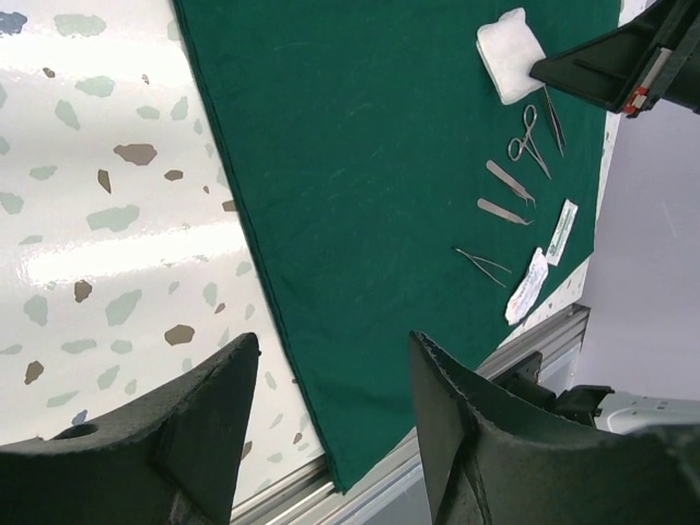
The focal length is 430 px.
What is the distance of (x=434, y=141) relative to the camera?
385 millimetres

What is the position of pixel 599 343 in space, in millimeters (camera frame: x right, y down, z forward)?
(468, 150, 814)

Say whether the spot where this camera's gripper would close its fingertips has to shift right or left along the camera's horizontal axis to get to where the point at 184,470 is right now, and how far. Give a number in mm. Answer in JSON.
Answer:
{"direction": "left", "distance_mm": 25}

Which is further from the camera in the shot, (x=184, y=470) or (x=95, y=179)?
(x=95, y=179)

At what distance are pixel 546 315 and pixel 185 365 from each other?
0.583 metres

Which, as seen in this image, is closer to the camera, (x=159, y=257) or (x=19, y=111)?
(x=19, y=111)

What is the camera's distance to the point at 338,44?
0.951ft

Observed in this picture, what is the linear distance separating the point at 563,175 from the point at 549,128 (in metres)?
0.090

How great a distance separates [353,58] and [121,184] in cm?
17.8

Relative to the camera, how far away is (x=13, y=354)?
0.215 m

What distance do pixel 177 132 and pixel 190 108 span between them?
0.016m

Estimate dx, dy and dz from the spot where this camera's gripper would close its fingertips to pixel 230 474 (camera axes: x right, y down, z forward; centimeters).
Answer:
(-2.5, 3.1, -3.6)

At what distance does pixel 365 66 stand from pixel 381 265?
162 mm

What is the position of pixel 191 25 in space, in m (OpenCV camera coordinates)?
(-0.088, -0.128, 0.225)

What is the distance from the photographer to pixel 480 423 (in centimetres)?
7.3

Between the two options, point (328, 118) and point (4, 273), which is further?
point (328, 118)

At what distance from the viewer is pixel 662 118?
26.09 inches

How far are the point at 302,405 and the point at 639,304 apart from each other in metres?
0.670

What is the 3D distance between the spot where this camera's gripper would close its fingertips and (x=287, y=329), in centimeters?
18.2

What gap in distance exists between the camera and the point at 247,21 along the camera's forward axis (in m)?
0.245

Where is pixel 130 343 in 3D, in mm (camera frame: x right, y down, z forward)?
(-135, 47, 253)

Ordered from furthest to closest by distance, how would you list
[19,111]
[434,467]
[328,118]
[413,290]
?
1. [413,290]
2. [328,118]
3. [19,111]
4. [434,467]

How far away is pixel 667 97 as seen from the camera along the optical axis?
1.126 ft

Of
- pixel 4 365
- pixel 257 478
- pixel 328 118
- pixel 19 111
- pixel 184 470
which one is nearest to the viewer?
pixel 184 470

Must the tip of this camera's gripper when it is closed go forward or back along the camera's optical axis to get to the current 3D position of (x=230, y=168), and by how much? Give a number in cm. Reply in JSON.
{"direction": "forward", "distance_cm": 11.4}

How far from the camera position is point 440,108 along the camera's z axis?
377mm

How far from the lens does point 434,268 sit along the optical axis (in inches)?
17.24
